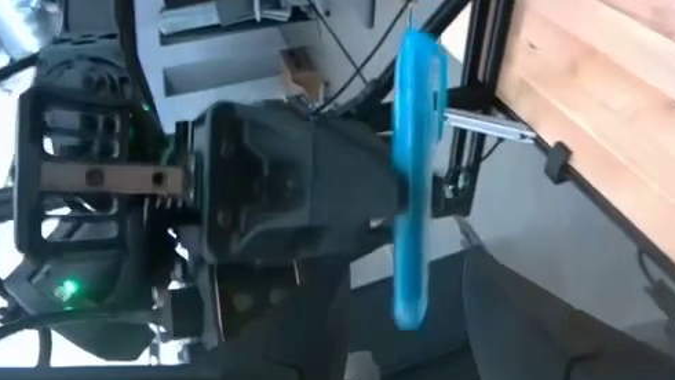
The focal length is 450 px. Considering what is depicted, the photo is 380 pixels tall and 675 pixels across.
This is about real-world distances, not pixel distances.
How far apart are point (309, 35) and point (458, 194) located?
5.14 metres

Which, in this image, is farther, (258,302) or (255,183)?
(258,302)

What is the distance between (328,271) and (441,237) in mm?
3180

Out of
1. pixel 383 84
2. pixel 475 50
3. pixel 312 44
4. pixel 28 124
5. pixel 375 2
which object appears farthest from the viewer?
pixel 312 44

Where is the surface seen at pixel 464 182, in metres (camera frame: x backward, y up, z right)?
(-0.837, 0.014, 0.244)

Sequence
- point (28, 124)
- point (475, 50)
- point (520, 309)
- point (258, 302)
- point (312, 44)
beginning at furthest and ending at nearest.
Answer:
point (312, 44) → point (475, 50) → point (258, 302) → point (28, 124) → point (520, 309)

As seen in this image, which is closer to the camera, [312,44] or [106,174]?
[106,174]

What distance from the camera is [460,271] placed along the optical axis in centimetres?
252.1

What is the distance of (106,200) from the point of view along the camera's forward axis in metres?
0.17

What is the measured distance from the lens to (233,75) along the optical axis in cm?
595.9

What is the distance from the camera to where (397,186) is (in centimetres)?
13.2

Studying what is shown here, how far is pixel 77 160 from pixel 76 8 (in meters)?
0.19

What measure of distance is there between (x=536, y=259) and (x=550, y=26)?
175.1 cm

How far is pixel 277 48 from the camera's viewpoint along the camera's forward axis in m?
5.90

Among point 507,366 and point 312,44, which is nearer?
point 507,366

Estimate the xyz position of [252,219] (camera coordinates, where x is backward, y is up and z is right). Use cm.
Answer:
(-16.3, -1.1, -3.0)

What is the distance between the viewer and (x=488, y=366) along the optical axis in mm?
86

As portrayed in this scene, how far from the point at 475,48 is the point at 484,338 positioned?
0.67 meters

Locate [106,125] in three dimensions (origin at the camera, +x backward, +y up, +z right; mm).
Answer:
(-170, 24, -85)

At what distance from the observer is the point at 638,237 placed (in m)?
0.48

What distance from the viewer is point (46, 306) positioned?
215 millimetres

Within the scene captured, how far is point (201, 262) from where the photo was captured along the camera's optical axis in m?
0.20

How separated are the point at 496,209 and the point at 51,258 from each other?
7.735 ft
